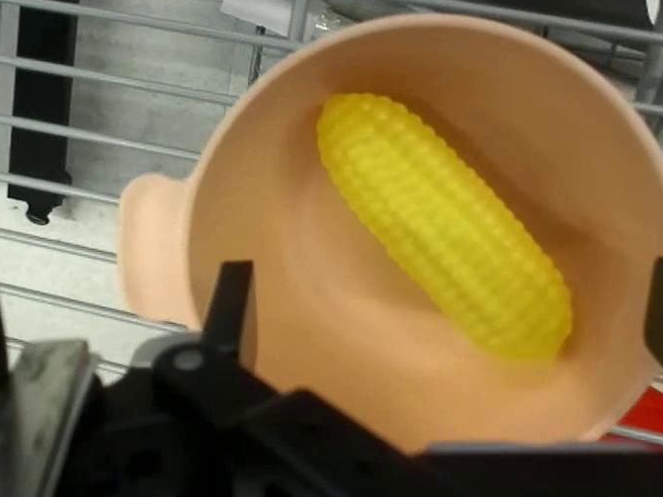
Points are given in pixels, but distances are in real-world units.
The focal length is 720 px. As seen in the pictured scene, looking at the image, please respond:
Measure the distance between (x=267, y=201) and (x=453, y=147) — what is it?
5.4 cm

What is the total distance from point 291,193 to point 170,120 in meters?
0.767

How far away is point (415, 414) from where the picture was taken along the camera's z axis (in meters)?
0.209

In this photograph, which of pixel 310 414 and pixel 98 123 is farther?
pixel 98 123

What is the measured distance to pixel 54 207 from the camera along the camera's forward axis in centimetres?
93.2

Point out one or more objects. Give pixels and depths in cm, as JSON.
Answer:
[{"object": "toy corn cob", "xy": [441, 225], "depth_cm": 18.7}, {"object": "salmon-pink bowl", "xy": [278, 250], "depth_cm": 21.3}]

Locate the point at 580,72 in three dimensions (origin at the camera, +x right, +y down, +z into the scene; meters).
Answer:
(0.054, -0.038, 0.157)

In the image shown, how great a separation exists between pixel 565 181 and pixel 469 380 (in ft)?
0.211

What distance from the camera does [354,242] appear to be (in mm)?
220

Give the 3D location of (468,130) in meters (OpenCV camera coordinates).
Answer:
(0.037, -0.032, 0.197)

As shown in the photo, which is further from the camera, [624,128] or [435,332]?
[435,332]

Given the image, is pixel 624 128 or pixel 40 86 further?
pixel 40 86

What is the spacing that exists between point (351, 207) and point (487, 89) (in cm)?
5.6

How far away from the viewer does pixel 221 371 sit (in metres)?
0.111

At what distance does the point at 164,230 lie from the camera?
18.2 cm

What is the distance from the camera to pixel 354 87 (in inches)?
7.37

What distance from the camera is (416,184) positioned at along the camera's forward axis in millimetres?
187

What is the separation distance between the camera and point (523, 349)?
7.68 inches
